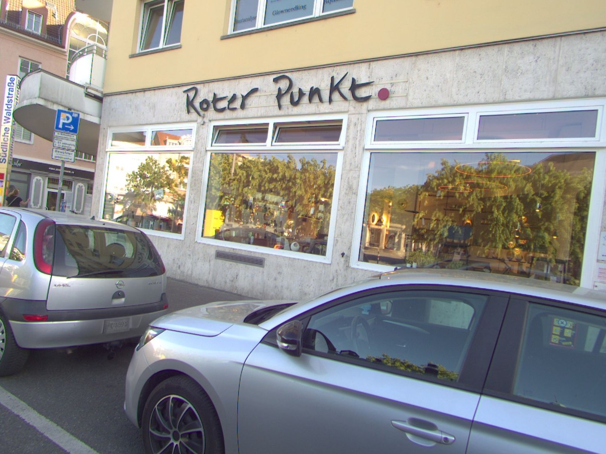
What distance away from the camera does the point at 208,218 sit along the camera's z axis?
8.39m

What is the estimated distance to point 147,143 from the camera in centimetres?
913

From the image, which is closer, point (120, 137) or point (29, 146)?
point (120, 137)

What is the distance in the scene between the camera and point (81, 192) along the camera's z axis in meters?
24.9

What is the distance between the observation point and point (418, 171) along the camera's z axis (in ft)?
37.4

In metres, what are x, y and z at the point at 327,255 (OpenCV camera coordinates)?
(0.44, 0.50, 6.70)

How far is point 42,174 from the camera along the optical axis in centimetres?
2343

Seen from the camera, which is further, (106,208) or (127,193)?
(127,193)

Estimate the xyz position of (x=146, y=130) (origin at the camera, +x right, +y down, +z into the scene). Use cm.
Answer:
(-390, -231, 919)

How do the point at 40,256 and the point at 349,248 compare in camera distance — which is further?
the point at 349,248

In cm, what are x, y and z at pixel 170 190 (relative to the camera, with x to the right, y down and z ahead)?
(-547, -146, 1522)

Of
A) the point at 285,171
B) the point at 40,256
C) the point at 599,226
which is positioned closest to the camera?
the point at 40,256

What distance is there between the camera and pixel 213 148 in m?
8.05

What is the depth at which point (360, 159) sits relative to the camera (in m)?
6.52

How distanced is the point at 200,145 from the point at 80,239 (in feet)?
16.9

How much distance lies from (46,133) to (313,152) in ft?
34.7

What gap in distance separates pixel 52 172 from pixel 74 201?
2206 millimetres

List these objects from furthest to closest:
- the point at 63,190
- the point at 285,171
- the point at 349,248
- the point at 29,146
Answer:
the point at 63,190
the point at 29,146
the point at 285,171
the point at 349,248

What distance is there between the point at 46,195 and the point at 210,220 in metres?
21.4

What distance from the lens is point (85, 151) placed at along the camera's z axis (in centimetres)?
1510

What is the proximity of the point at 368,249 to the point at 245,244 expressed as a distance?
252cm

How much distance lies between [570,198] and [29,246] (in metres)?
9.65

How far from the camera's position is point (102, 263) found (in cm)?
347
